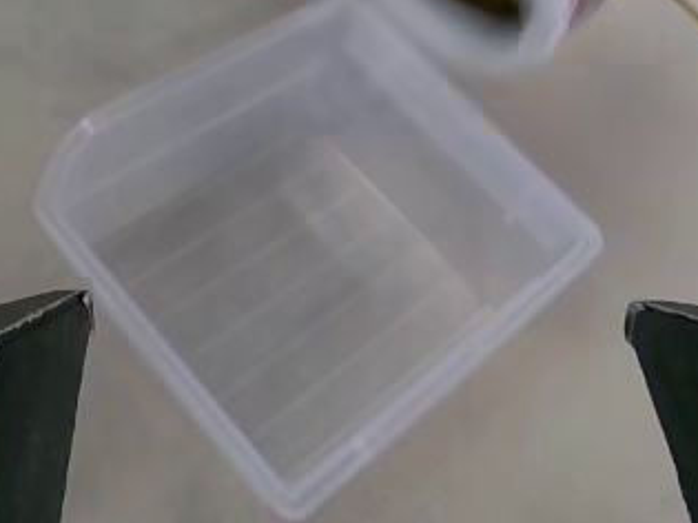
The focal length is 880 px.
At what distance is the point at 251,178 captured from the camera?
0.268m

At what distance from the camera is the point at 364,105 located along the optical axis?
293 millimetres

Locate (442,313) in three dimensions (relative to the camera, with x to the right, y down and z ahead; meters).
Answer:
(0.027, 0.015, 0.262)

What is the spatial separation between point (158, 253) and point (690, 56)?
0.762 ft

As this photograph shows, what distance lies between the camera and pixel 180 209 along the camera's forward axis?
25.6 centimetres

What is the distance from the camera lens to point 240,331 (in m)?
0.241

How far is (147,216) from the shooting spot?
0.826 ft

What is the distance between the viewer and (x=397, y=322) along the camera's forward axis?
0.842ft

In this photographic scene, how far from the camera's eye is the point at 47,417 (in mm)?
86

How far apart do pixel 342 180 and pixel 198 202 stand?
4.7 cm

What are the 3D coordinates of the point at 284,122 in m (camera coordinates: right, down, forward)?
(-0.021, -0.045, 0.282)

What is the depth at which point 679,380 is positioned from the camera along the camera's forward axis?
0.312 ft

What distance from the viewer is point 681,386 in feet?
0.310

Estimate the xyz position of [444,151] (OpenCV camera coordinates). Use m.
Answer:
(0.031, -0.036, 0.291)
